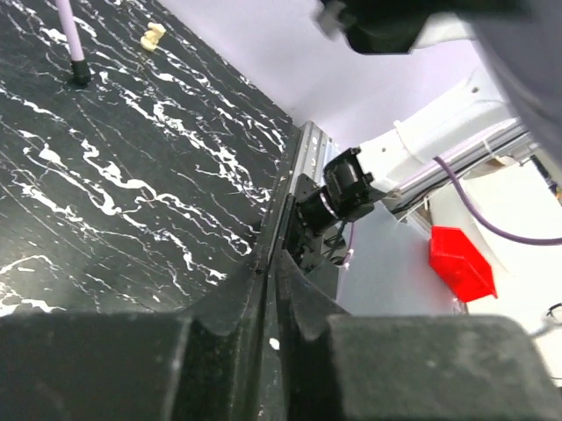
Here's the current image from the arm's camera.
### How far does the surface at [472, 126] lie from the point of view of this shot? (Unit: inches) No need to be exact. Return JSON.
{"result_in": 15}

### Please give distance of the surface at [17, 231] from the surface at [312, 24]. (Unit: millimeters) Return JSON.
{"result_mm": 568}

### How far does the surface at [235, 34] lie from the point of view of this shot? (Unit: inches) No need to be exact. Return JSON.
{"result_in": 26}

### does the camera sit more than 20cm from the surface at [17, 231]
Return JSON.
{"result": true}

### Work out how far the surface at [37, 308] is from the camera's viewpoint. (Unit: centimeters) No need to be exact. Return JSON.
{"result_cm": 28}

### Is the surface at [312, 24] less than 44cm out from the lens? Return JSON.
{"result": false}

